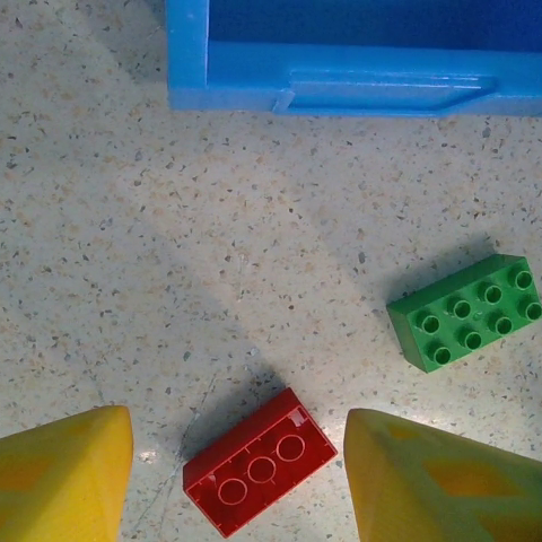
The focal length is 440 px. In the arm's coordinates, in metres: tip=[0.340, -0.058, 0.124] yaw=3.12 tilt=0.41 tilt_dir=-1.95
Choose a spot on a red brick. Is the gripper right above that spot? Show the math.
Red brick: pixel (260, 462)
Where the gripper would land: (202, 322)
Offset right in the picture ≈ 0.024 m
Offset up in the picture ≈ -0.060 m
Picture right, in the arm's axes = (cos(yaw), sin(yaw)) = (cos(3.12), sin(3.12)) = (-1.000, 0.022)
Picture up, in the arm's axes = (-sin(yaw), cos(yaw)) = (-0.022, -1.000)
Move = offset right × picture right + offset up × picture up = 0.024 × (-1.000, 0.022) + (-0.060) × (-0.022, -1.000) = (-0.023, 0.061) m
New position = tip + move = (0.340, -0.058) + (-0.023, 0.061) = (0.317, 0.003) m
Length of the move = √((-0.023)² + 0.061²) = 0.065 m
Lined up (within 0.02 m)? 0.065 ≥ 0.02, so no
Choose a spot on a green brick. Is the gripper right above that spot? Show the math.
Green brick: pixel (466, 312)
Where the gripper would land: (202, 322)
Offset right in the picture ≈ 0.117 m
Offset up in the picture ≈ 0.007 m
Picture right, in the arm's axes = (cos(yaw), sin(yaw)) = (cos(3.12), sin(3.12)) = (-1.000, 0.022)
Picture up, in the arm's axes = (-sin(yaw), cos(yaw)) = (-0.022, -1.000)
Move = offset right × picture right + offset up × picture up = 0.117 × (-1.000, 0.022) + 0.007 × (-0.022, -1.000) = (-0.117, -0.004) m
New position = tip + move = (0.340, -0.058) + (-0.117, -0.004) = (0.223, -0.062) m
Length of the move = √((-0.117)² + (-0.004)²) = 0.117 m
Lined up (within 0.02 m)? 0.117 ≥ 0.02, so no
